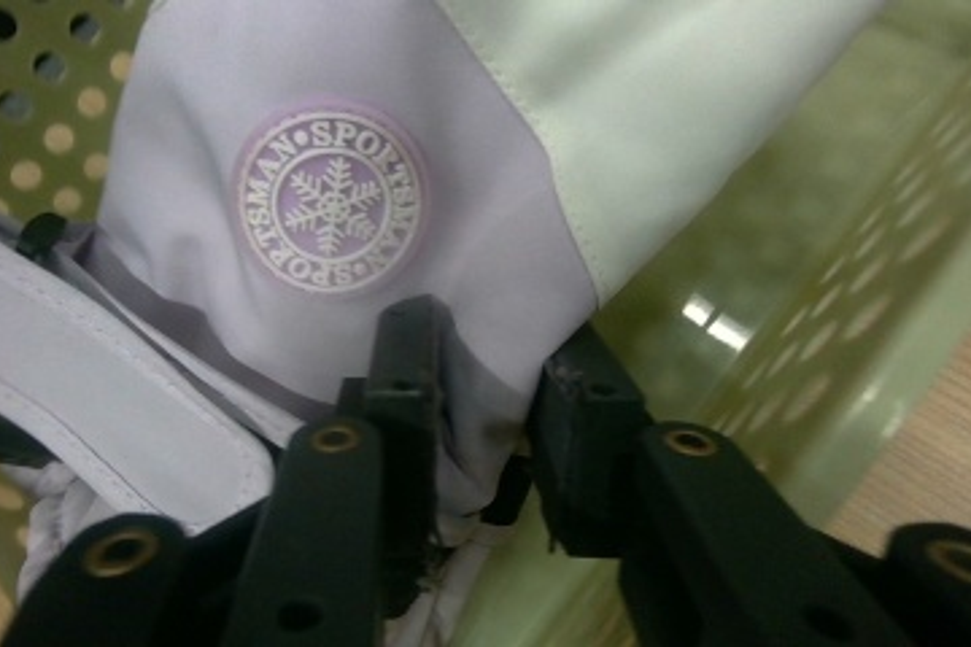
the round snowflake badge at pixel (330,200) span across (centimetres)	2.7
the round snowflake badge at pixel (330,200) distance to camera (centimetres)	8.8
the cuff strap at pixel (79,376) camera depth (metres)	0.087
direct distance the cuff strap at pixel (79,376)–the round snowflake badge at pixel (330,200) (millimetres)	46
